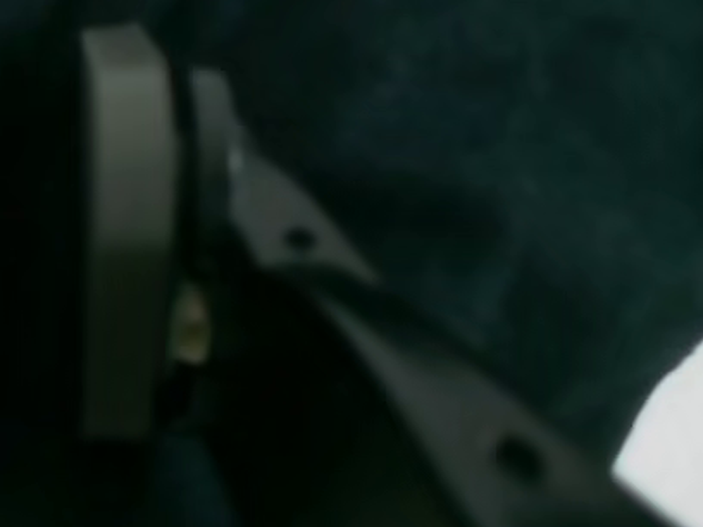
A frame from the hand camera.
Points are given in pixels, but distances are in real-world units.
Please determine how far apart the point at 300,272 and the point at 650,431 are. Straight line: 0.134m.
Please determine how far apart the point at 324,9 and the point at 424,57 are. Straight line: 0.017m.
Please determine how far apart the point at 454,457 and the point at 574,338 are. Straight line: 0.101m.
The point at 574,338 — depth? Somewhere near 0.165m.
Is the point at 426,479 less than 0.029m from the camera? Write 1 for yes and 0 for no. 0
Next: the point at 300,272 or the point at 324,9, which is closer to the camera? The point at 300,272 is in front.
camera to the point at 650,431 distance pls Approximately 0.204m.
